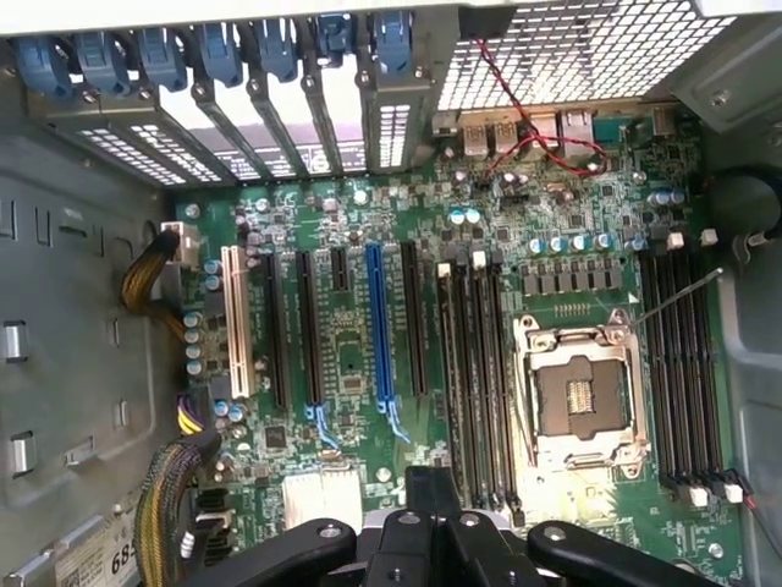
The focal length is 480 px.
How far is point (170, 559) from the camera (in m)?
0.205
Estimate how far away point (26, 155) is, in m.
0.175
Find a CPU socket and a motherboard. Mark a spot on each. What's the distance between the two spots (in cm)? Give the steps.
CPU socket: at (577, 373), depth ~ 28.5 cm
Motherboard: at (435, 317), depth ~ 28.6 cm
Difference in the image plane ~ 9.1 cm
Depth difference = 28.6 - 28.5 = 0.1 cm
Distance = sqrt(difference in the image plane**2 + depth difference**2) = sqrt(9.1**2 + 0.1**2) = 9.1 cm
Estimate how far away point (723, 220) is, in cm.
28.1
